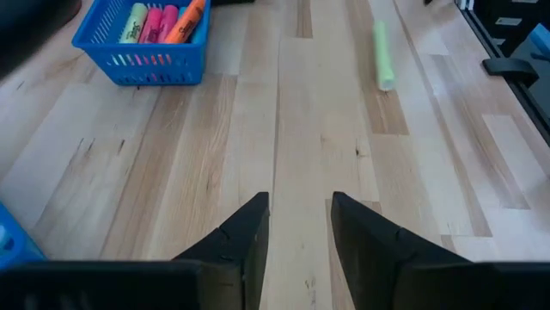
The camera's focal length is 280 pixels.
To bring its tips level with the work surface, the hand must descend 4 inches.
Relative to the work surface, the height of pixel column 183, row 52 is 2 inches.
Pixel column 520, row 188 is 0 inches above the work surface.
